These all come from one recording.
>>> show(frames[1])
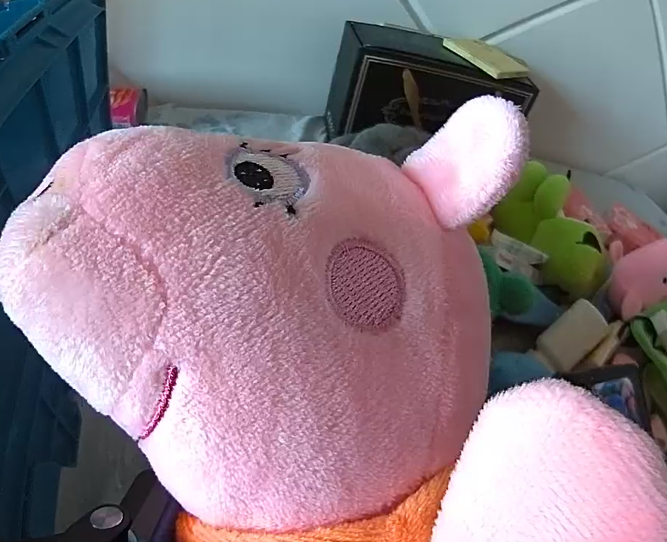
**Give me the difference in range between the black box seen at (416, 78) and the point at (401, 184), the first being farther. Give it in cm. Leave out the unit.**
47.3

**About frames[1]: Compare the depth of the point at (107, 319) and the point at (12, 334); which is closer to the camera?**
point at (107, 319)

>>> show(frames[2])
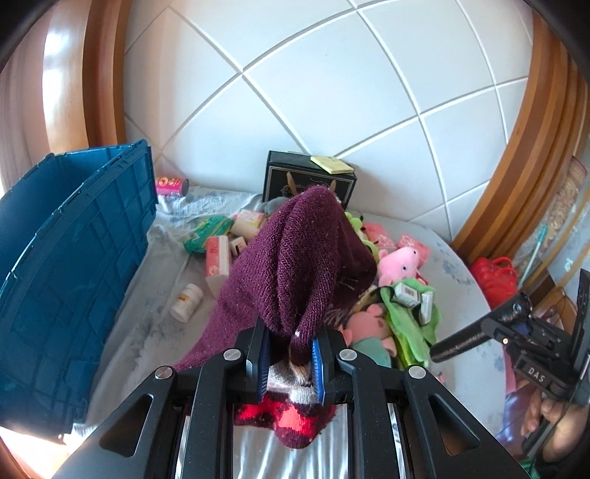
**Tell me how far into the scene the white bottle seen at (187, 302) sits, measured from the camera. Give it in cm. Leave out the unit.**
43.2

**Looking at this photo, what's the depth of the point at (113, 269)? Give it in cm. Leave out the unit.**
32.1

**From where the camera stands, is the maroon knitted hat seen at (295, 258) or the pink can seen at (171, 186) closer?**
maroon knitted hat

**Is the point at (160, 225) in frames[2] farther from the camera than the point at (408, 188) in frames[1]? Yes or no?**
Yes.

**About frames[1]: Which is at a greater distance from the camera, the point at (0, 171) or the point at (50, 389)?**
point at (50, 389)

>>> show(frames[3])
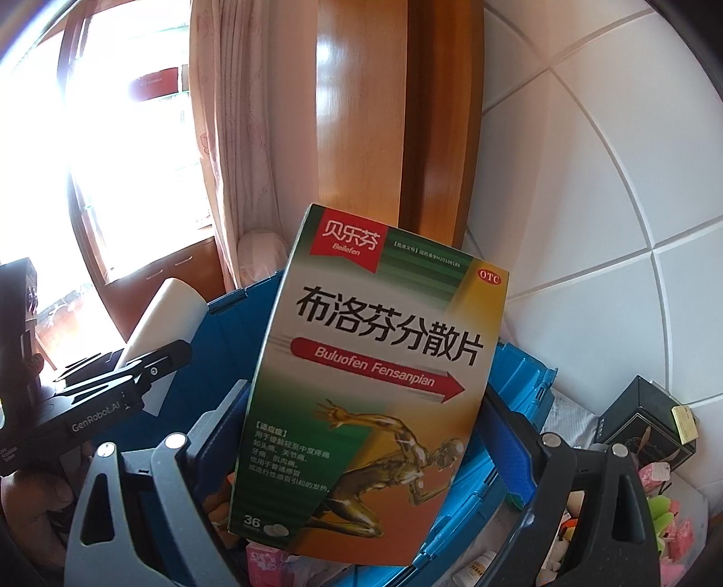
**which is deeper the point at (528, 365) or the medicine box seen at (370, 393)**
point at (528, 365)

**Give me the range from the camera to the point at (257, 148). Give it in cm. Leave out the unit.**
107.6

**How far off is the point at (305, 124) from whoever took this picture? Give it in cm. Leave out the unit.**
93.4

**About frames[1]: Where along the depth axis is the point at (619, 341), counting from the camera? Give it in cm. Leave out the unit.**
43.0

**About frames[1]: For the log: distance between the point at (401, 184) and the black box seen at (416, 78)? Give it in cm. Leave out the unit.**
54.1

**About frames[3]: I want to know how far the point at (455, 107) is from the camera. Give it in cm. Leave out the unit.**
41.7

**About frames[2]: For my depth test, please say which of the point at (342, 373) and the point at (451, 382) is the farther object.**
point at (451, 382)

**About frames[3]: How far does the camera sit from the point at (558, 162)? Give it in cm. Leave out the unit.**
40.3

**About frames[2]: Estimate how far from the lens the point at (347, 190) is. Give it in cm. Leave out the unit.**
68.8

